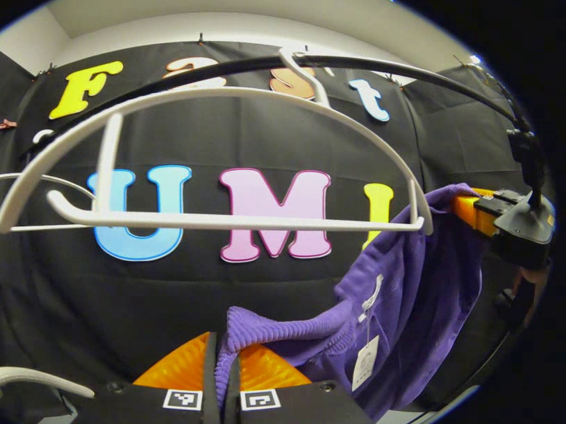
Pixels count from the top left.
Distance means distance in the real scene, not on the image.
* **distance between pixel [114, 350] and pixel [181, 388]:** 0.654 metres.
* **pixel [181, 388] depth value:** 0.056 metres.
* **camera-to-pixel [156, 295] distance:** 0.444 metres.
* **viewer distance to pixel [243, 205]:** 0.571 metres.
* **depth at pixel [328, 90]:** 0.751 metres.
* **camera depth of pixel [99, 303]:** 0.390 metres.
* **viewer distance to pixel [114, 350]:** 0.379 metres.
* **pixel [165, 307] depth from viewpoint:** 0.447 metres.
